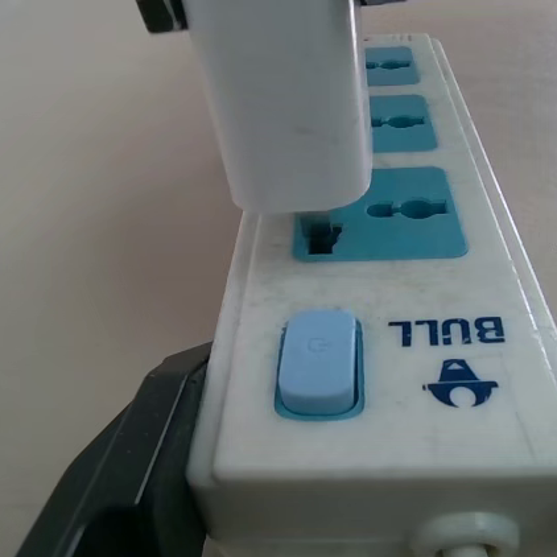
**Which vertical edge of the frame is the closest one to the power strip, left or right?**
right

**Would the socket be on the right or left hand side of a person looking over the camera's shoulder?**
right

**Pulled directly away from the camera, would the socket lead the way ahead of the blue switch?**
yes

